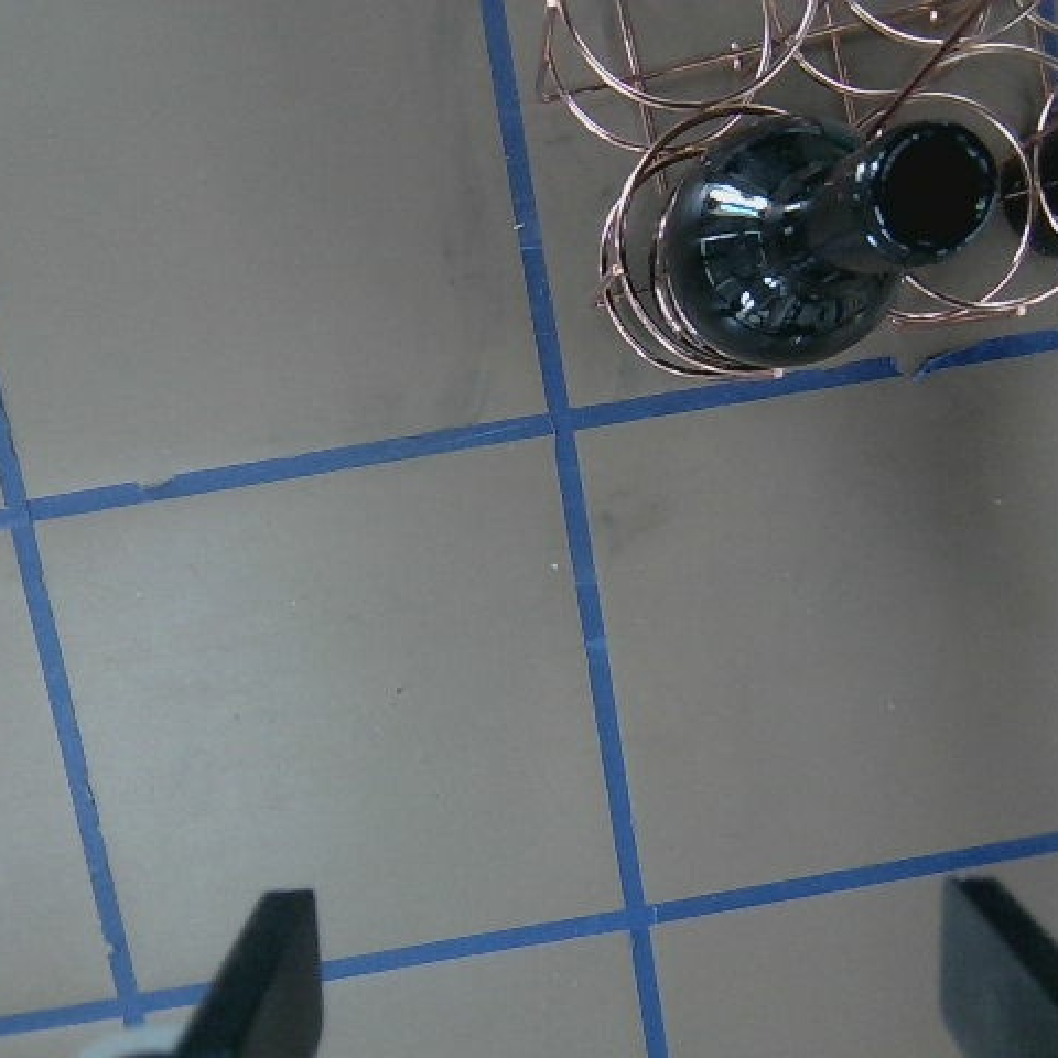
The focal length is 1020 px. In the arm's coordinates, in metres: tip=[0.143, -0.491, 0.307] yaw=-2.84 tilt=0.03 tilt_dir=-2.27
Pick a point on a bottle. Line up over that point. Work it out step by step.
Bottle: at (794, 230)
Going straight down, the gripper lands at: (556, 606)
Offset right in the image: about 0.057 m
Offset up in the image: about 0.127 m
Image right, in the arm's axes = (cos(yaw), sin(yaw)) = (cos(-2.84), sin(-2.84)) = (-0.955, -0.297)
Image up, in the arm's axes = (-sin(yaw), cos(yaw)) = (0.297, -0.955)
Move = offset right * image right + offset up * image up = 0.057 * (-0.955, -0.297) + 0.127 * (0.297, -0.955) = (-0.017, -0.138) m
Goal = tip + move = (0.143, -0.491) + (-0.017, -0.138) = (0.126, -0.629) m
Length of the move = sqrt((-0.017)^2 + (-0.138)^2) = 0.139 m
Lined up before moving (within 0.02 m)? 0.139 >= 0.02, so no
